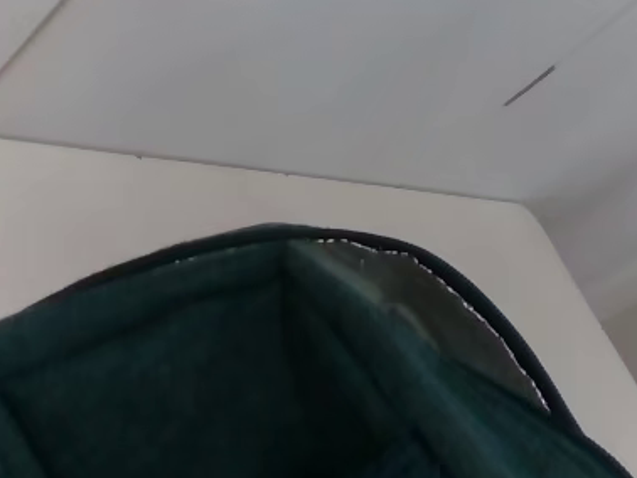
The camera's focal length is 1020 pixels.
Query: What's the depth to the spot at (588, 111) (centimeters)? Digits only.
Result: 81.6
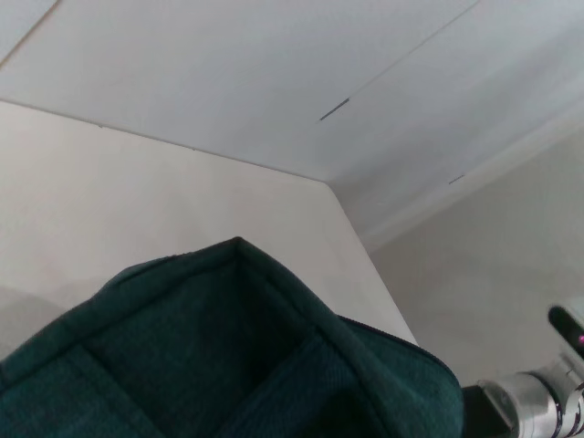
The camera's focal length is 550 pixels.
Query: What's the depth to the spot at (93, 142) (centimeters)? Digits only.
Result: 46.8
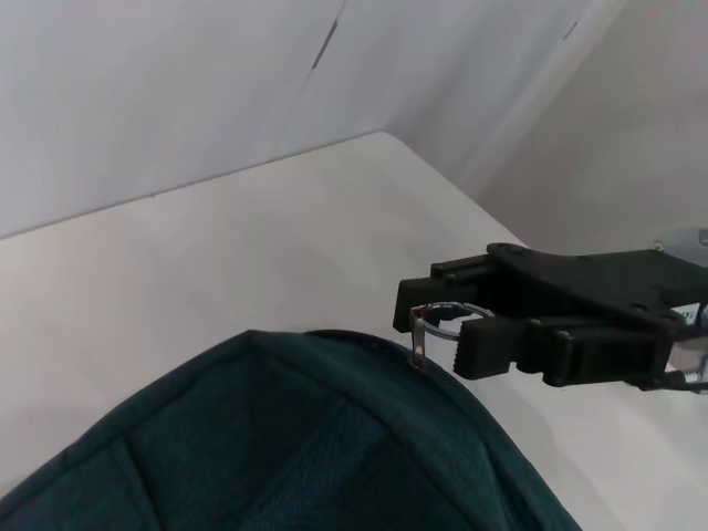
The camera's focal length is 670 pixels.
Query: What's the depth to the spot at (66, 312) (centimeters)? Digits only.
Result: 41.0
